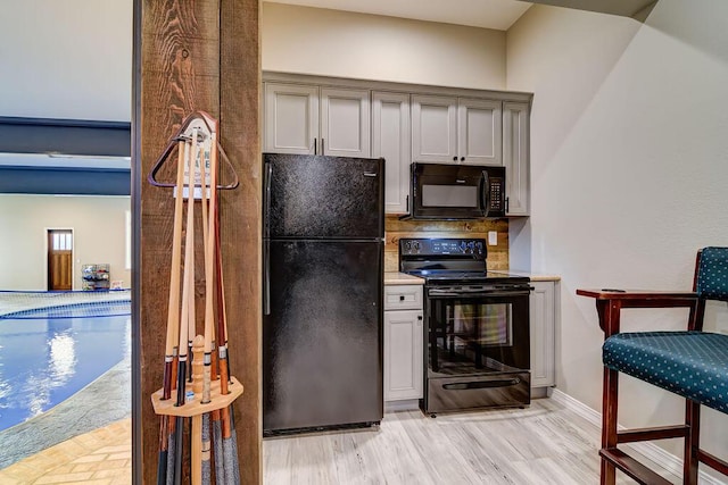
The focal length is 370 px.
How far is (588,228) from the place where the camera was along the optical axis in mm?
2389

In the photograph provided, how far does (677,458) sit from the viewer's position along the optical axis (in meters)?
1.82

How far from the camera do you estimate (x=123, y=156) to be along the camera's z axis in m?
4.17

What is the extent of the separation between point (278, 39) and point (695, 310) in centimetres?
317

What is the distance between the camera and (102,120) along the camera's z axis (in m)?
4.29

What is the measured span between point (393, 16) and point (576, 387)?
126 inches

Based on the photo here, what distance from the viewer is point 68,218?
861 cm

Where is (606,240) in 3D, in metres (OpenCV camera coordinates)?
(1.48, -0.01, 2.25)

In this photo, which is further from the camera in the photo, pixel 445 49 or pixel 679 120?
pixel 445 49

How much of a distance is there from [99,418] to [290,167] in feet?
7.22

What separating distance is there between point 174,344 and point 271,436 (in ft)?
4.93

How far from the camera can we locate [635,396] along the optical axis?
2.04 metres

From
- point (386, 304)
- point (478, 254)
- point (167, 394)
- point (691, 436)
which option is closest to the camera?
point (167, 394)

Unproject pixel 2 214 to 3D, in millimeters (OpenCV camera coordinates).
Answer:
(-8193, -645, 8352)

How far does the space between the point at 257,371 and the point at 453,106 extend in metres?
2.45

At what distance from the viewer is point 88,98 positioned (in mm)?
3699

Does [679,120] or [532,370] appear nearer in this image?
[679,120]

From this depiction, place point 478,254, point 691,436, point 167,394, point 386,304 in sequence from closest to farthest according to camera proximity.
point 167,394, point 691,436, point 386,304, point 478,254

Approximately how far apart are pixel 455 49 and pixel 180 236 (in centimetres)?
310

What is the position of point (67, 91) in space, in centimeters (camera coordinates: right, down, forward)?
(-286, -146, 355)

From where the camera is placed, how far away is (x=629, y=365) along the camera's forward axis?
139 cm

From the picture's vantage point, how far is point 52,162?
19.3 ft

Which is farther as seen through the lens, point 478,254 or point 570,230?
point 478,254
